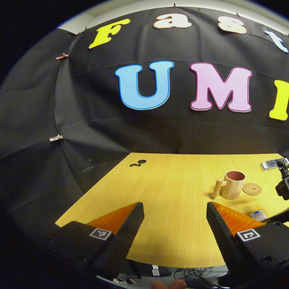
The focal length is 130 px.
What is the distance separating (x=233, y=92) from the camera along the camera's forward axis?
0.501m

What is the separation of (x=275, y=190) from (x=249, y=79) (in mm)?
655

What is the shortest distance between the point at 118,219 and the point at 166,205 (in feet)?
1.102

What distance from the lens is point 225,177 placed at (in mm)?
353

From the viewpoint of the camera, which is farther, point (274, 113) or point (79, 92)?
point (79, 92)

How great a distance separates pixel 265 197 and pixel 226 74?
2.257 ft

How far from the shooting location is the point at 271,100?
42.0 centimetres

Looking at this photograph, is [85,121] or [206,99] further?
[85,121]

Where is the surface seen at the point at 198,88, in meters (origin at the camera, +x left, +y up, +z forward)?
(-0.258, 0.330, 0.561)

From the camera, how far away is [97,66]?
62.5 centimetres

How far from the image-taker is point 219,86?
51.7cm

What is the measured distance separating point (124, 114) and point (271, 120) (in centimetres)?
89.9

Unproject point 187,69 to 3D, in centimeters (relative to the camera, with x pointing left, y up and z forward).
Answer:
(-19.0, 44.3, 53.2)

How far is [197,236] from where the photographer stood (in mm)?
237

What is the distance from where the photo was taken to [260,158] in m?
0.555

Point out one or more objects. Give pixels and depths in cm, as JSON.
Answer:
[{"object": "pale yellow wood-grain desktop", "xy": [169, 188], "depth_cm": 47.2}, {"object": "draped black cloth wall", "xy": [177, 132], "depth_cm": 71.0}]

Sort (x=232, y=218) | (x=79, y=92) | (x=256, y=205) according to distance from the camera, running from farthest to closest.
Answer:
1. (x=79, y=92)
2. (x=256, y=205)
3. (x=232, y=218)

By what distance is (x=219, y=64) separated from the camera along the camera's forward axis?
461mm
